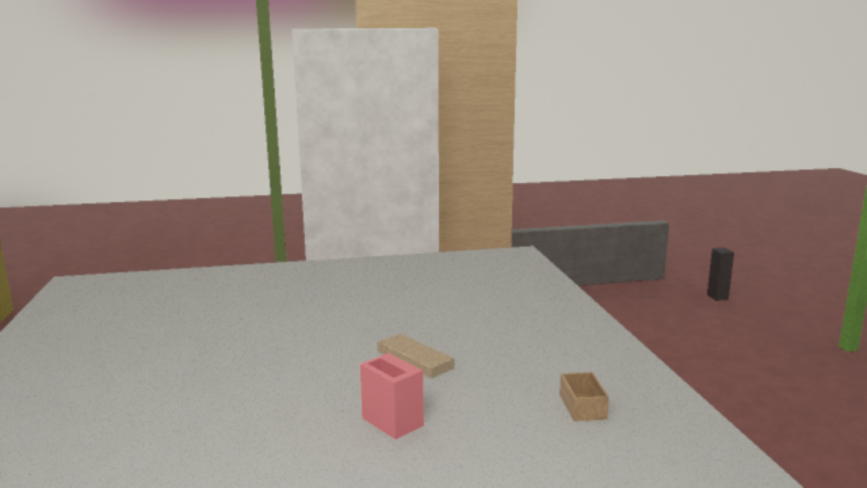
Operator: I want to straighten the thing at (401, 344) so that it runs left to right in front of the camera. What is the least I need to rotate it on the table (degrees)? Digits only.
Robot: 47
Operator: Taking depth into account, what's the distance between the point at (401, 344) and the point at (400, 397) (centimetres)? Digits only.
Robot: 23.7
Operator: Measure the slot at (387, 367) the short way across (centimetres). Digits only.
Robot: 2.2
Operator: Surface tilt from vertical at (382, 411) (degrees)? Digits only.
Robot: 0
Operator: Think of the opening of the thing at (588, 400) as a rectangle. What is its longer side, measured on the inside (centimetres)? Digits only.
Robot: 6.5
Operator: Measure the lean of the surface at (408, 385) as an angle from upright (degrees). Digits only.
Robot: 1
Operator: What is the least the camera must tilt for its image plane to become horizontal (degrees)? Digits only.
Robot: 73
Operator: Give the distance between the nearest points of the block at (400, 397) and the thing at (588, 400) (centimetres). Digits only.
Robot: 19.5
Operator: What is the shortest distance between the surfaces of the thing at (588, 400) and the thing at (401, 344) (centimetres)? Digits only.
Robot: 16.6
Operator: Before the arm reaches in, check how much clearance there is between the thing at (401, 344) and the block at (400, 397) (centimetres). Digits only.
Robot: 9.6
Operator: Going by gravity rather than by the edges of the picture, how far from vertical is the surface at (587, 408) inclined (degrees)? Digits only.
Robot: 0
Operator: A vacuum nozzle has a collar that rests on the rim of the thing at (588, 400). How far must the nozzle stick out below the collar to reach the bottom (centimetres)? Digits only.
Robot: 3.0
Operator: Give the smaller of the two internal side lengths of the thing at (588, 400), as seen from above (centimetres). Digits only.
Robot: 4.0
